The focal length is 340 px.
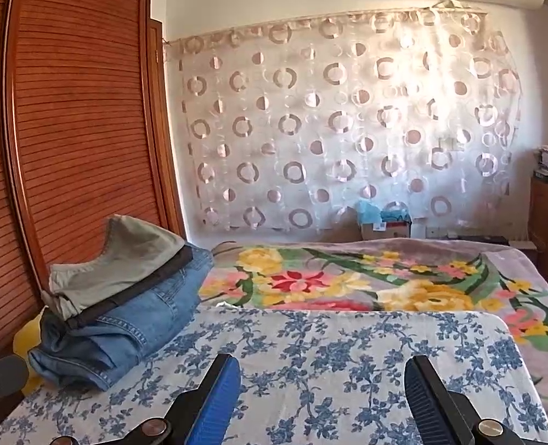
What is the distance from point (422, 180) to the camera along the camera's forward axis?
1969mm

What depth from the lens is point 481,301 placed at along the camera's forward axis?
92.5 centimetres

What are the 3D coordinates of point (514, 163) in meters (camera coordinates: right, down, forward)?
(1.452, -0.429, 1.732)

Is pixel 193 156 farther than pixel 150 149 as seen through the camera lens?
Yes

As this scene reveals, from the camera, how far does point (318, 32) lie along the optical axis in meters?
1.902

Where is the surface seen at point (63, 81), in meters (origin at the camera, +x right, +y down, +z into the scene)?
(-0.671, -0.468, 0.871)

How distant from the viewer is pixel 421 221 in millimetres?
2008

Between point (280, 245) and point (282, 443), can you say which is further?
point (280, 245)

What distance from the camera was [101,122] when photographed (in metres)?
1.065

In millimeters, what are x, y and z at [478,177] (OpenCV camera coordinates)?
(1223, -317, 1826)

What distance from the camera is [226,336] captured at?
486mm

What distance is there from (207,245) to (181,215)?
30.7 centimetres

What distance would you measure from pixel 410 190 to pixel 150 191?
1496mm

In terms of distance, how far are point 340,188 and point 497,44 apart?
1.422m

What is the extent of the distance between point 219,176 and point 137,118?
3.538 ft

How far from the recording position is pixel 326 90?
6.544 feet

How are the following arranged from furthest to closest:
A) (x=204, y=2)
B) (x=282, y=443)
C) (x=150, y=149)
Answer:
(x=204, y=2) > (x=150, y=149) > (x=282, y=443)

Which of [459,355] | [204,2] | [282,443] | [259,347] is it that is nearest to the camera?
[282,443]

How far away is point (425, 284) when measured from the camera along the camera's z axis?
1075 mm

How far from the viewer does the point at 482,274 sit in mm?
1091

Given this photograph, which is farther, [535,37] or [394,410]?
[535,37]

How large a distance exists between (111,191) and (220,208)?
1274 mm

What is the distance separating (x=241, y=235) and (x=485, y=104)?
1827mm
